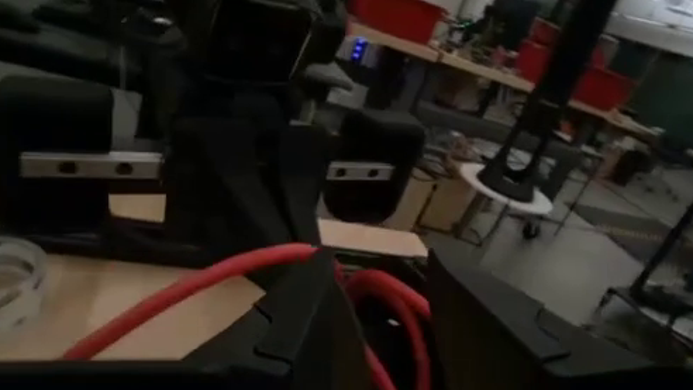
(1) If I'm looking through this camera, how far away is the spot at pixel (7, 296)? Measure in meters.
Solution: 0.43 m
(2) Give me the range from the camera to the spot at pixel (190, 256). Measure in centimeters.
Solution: 61 cm
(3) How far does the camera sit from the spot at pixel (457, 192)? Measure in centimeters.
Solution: 265 cm
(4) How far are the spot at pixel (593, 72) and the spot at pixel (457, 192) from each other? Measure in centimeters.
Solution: 99 cm
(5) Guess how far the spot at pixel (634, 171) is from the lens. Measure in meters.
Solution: 5.30 m
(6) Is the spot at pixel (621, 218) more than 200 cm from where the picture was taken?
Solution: Yep
